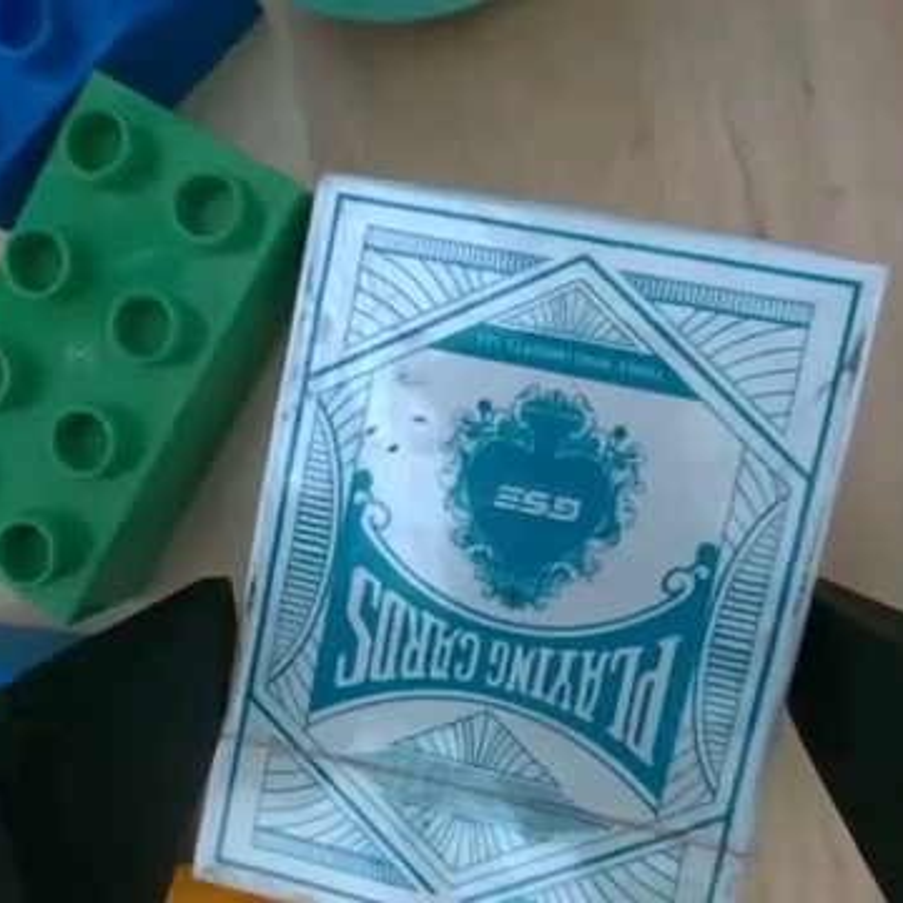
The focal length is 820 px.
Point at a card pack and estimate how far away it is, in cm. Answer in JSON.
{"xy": [540, 540], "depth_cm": 9.2}
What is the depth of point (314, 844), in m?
0.099
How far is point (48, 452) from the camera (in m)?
0.099
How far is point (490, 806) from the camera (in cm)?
9.5
